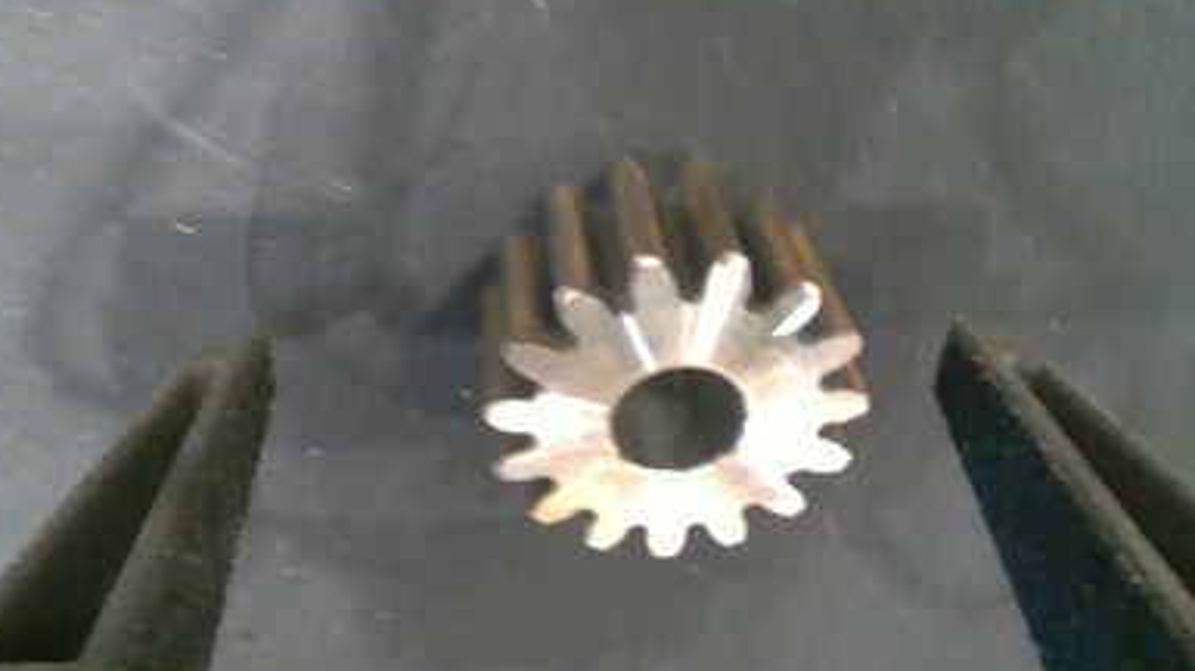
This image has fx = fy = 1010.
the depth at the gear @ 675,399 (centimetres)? 11.5
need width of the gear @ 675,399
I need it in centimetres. 4.0
